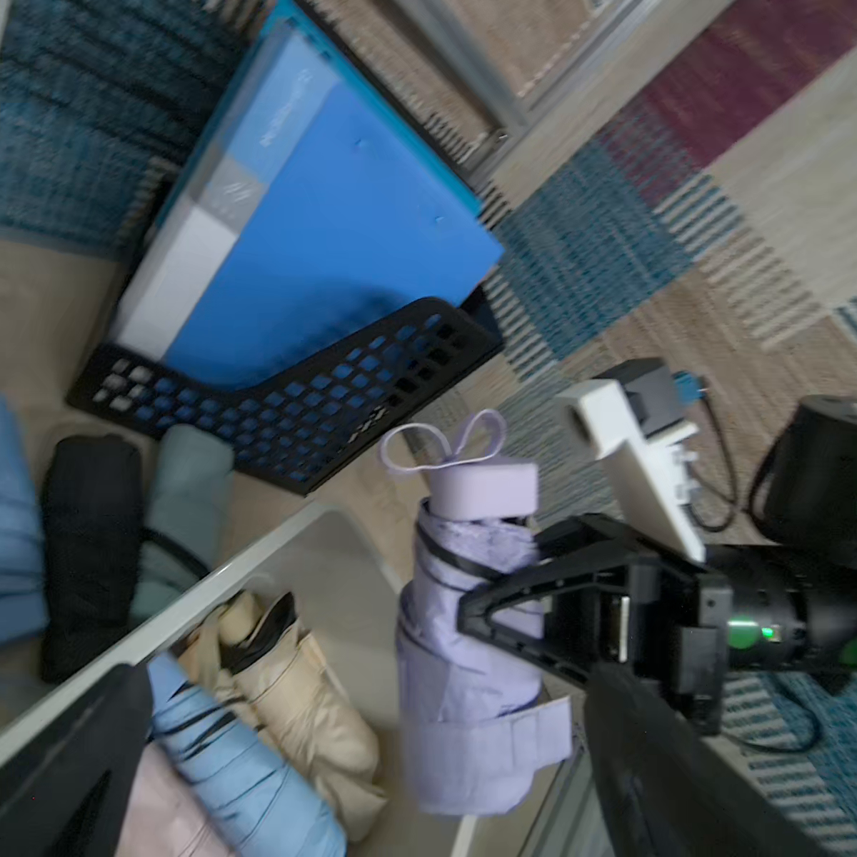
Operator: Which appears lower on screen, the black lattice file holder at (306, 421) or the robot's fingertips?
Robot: The robot's fingertips are lower in the photo.
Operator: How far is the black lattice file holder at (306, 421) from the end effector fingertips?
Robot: Close to 35.8 cm.
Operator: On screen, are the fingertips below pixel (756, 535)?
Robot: Yes.
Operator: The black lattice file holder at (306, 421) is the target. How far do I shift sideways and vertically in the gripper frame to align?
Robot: The gripper should go 6.1 cm to the left and 11.6 cm down.
